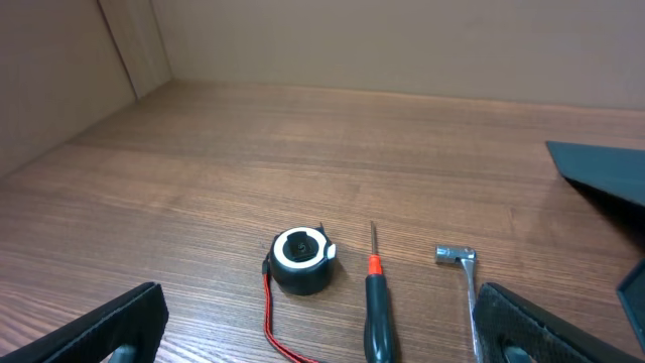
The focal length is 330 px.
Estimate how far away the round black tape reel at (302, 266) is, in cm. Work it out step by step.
True size: about 5.6 cm
Endpoints: (302, 227), (302, 294)
Size in pixels = 294 - 227 = 67 px
Distance = focal length * true size / size in pixels = 330 * 5.6 / 67 = 27.6 cm
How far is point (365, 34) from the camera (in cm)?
55.4
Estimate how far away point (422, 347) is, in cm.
23.6
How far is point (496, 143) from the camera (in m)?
0.449
